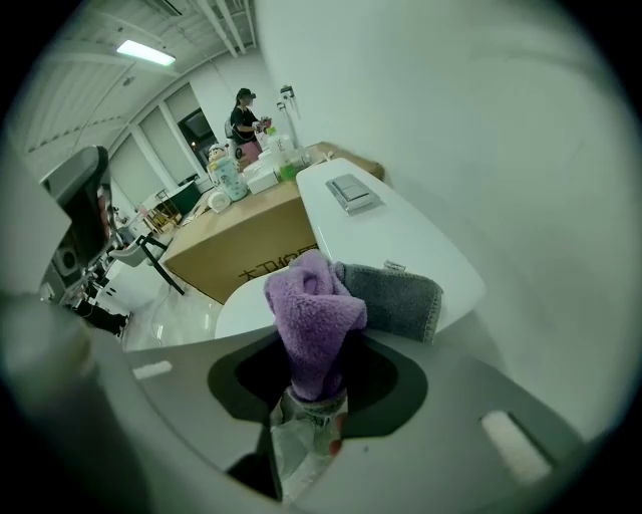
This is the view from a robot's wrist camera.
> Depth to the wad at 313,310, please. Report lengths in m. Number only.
0.072
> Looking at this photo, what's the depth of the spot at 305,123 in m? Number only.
1.096
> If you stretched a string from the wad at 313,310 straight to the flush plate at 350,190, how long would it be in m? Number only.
0.160
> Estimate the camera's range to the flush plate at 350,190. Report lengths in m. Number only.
0.184
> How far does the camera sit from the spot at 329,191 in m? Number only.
0.227
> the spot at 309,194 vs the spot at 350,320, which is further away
spot at 309,194
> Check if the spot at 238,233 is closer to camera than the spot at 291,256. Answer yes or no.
yes
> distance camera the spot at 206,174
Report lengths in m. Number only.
3.075
